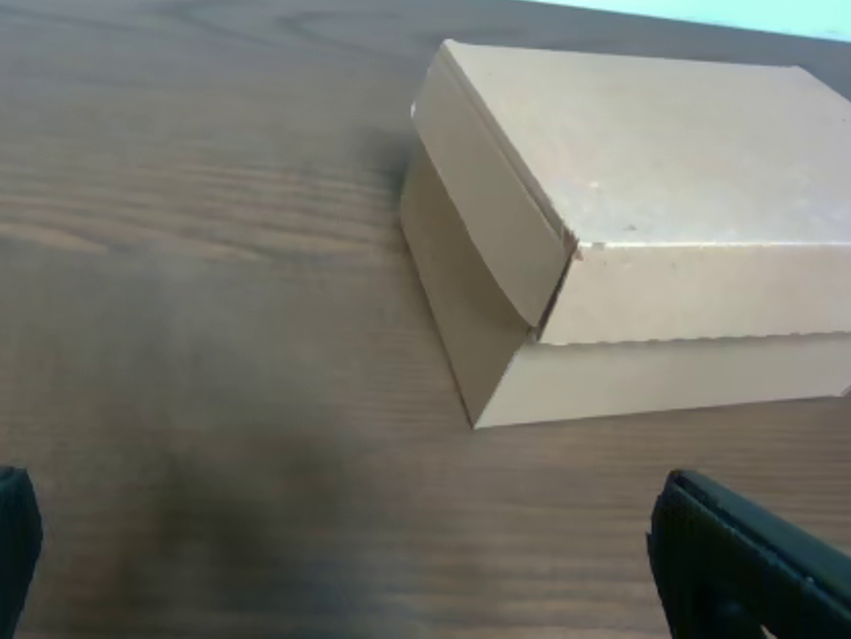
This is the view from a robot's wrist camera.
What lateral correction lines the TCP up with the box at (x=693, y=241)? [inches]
right: 4.3 in
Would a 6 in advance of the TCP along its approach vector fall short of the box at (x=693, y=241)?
no
